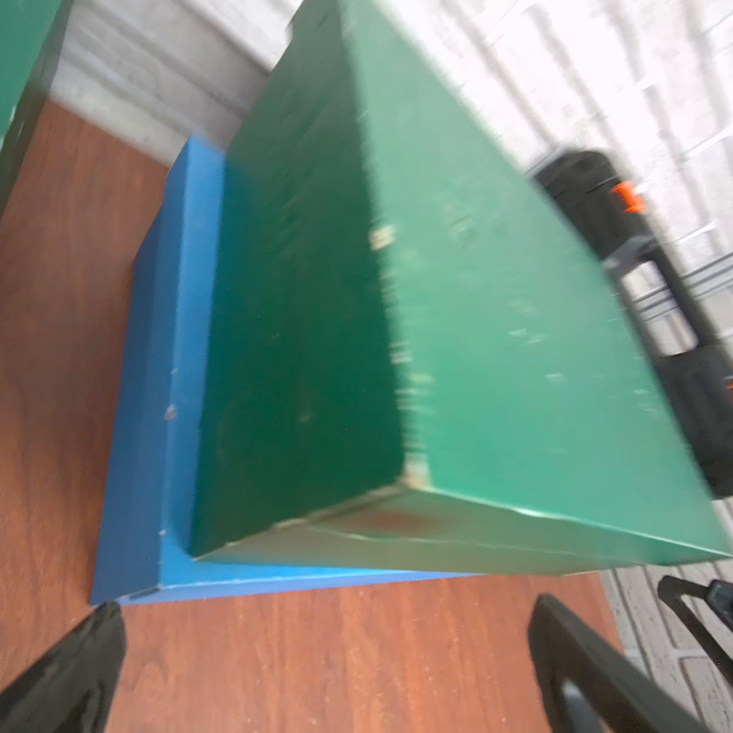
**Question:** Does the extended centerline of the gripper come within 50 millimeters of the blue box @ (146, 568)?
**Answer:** no

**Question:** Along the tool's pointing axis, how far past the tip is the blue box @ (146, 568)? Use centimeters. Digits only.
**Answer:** 5.4

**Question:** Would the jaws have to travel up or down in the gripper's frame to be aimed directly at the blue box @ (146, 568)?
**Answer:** down

